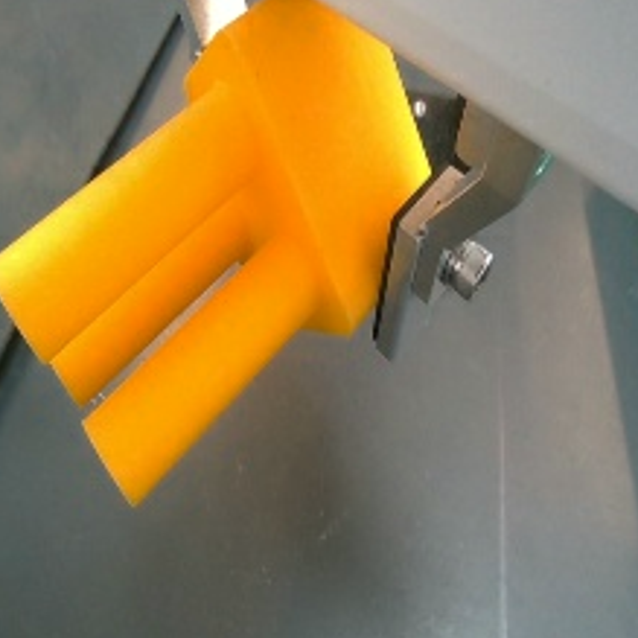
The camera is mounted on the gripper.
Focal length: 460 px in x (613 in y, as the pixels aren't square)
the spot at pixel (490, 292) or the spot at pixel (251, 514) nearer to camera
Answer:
The spot at pixel (251, 514).
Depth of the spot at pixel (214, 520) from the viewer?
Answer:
19.7 cm.
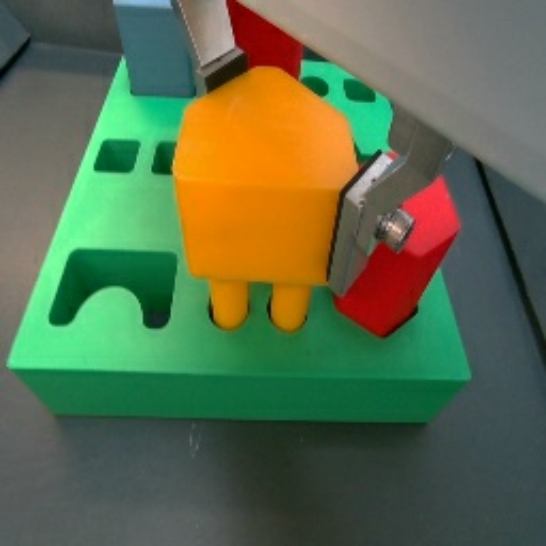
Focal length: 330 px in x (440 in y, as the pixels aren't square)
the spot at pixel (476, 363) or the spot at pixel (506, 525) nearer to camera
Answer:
The spot at pixel (506, 525).
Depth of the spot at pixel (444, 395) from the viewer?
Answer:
18.2 cm.
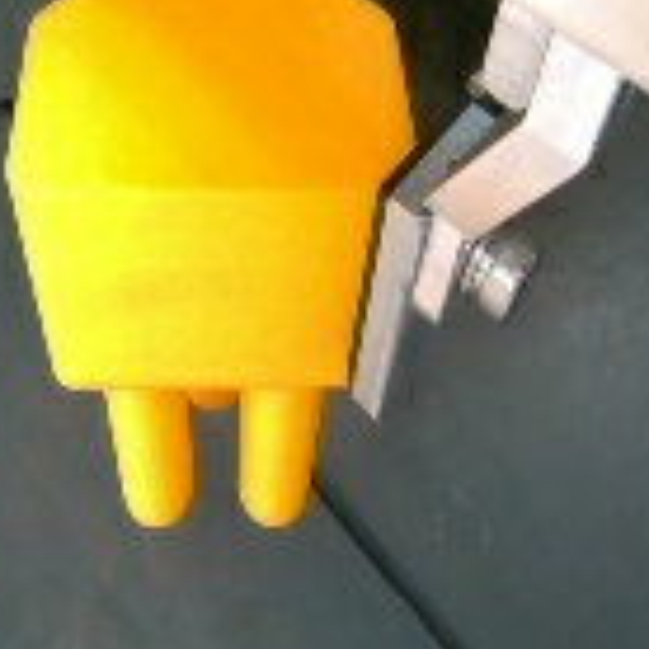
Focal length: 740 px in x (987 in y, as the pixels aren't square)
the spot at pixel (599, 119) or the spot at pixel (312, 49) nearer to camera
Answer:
The spot at pixel (599, 119).
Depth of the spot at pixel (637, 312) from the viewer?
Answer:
38.7 cm.
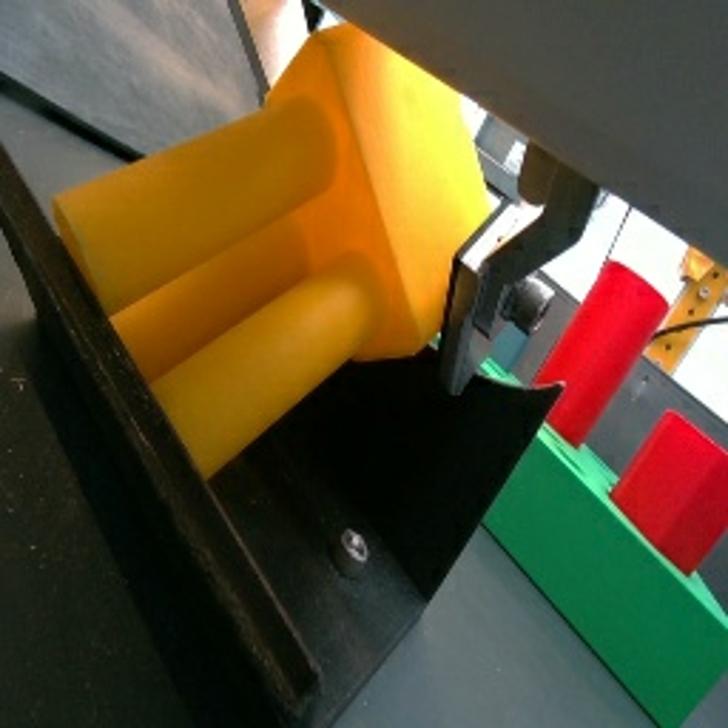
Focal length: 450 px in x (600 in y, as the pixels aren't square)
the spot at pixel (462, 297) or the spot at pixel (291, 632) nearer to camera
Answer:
The spot at pixel (291, 632).
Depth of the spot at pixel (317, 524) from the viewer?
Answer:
13.8 cm.
